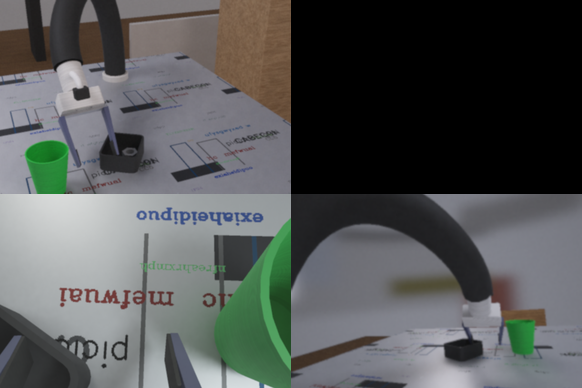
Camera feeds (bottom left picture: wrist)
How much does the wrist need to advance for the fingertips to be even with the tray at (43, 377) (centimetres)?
0.9 cm
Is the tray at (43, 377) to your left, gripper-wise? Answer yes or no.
yes
